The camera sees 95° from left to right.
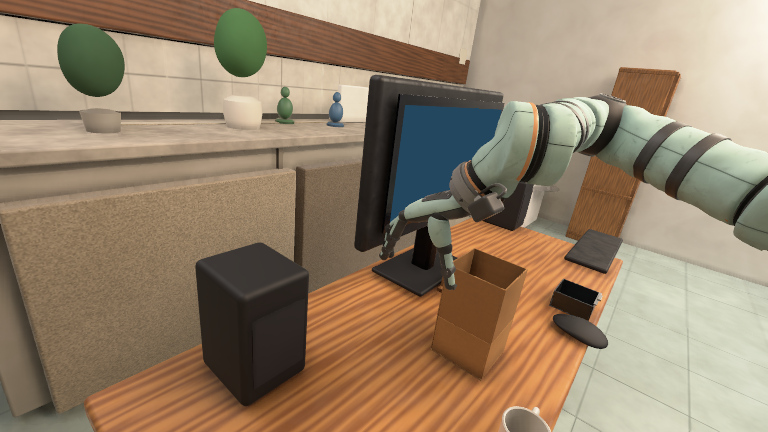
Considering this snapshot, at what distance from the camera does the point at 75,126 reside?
4.362 feet

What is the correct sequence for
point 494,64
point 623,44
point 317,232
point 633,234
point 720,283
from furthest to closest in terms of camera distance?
1. point 494,64
2. point 633,234
3. point 623,44
4. point 720,283
5. point 317,232

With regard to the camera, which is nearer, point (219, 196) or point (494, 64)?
point (219, 196)

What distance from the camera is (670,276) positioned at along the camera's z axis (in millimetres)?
3019

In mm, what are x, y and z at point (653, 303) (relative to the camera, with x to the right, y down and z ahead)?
(1951, 633, 2554)

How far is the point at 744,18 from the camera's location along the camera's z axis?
280.8 centimetres

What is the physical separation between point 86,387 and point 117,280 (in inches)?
16.44

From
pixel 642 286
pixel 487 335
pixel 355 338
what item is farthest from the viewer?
pixel 642 286

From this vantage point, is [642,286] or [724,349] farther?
[642,286]

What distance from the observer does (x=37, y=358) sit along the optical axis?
1205mm

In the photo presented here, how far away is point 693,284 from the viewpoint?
9.593ft

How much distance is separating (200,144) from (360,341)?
1.024 metres

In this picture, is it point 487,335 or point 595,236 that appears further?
point 595,236

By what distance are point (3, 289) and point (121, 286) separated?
0.958 feet

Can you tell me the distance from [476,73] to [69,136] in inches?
158.79

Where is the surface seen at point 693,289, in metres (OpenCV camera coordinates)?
(2.489, 0.591, 2.838)

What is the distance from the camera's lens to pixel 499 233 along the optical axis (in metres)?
1.460

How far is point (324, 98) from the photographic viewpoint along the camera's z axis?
8.969 ft

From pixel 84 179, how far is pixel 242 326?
1033 millimetres

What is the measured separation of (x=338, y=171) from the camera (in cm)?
193.2

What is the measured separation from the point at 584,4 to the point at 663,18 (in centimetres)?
68.8

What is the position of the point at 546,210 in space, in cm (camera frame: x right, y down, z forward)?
(187.4, -6.3, 406.9)

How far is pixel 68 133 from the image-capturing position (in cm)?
121.4
